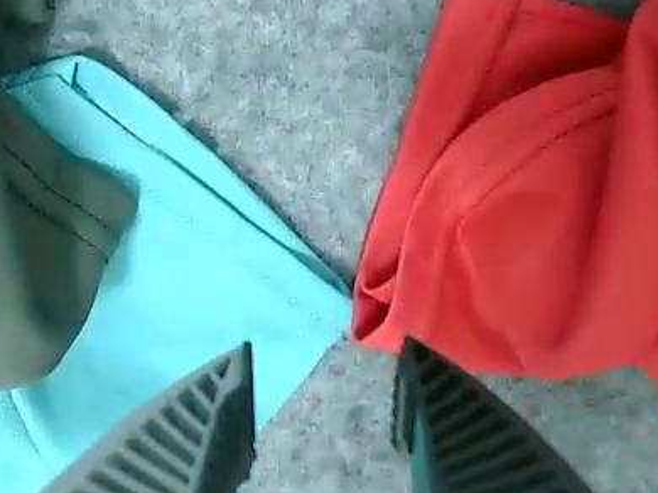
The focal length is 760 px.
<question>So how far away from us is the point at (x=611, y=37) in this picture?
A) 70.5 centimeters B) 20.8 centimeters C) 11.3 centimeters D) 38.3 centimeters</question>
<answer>B)</answer>
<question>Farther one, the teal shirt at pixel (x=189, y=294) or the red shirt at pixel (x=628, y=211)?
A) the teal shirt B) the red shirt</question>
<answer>A)</answer>
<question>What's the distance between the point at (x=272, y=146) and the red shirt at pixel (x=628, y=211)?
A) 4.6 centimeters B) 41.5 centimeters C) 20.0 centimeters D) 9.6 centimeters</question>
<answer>D)</answer>
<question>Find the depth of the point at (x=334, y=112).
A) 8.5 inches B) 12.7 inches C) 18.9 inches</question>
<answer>A)</answer>
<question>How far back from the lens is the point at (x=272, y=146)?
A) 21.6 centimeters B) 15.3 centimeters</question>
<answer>A)</answer>
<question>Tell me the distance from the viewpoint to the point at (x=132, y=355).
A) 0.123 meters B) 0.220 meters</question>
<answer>B)</answer>
